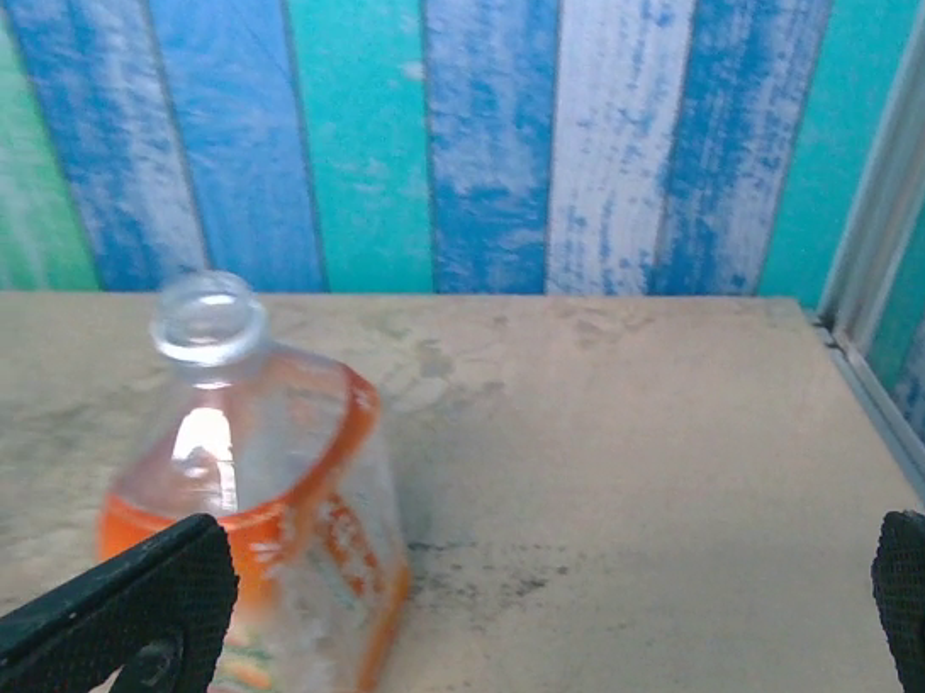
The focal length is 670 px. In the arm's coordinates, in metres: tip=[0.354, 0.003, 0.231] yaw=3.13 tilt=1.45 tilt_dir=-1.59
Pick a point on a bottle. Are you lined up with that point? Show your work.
Bottle: pixel (265, 444)
Spot straight below the gripper: below the image
Gap right in the image ≈ -0.091 m
Gap up in the image ≈ 0.094 m
Image right, in the arm's axes = (cos(yaw), sin(yaw)) = (cos(3.13), sin(3.13)) = (-1.000, 0.012)
Image up, in the arm's axes = (-sin(yaw), cos(yaw)) = (-0.012, -1.000)
Move = gap right × image right + gap up × image up = -0.091 × (-1.000, 0.012) + 0.094 × (-0.012, -1.000) = (0.090, -0.095) m
Goal = tip + move = (0.354, 0.003) + (0.090, -0.095) = (0.444, -0.092) m
Length of the move = √(0.090² + (-0.095)²) = 0.131 m
Lined up (within 0.02 m)? 0.131 ≥ 0.02, so no
